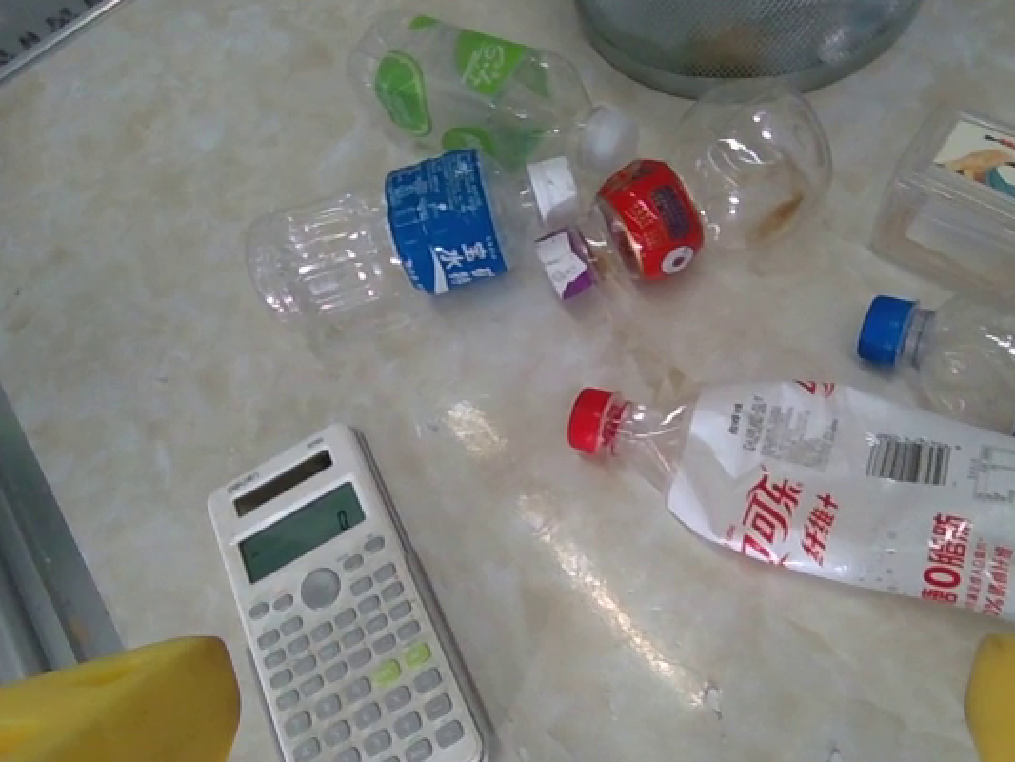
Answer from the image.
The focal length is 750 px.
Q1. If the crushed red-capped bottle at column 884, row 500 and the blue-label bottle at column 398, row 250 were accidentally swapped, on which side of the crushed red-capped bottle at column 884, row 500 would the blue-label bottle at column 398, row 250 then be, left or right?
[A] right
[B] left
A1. [A] right

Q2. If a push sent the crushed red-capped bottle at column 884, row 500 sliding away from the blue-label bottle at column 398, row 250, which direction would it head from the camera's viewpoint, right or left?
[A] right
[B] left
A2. [A] right

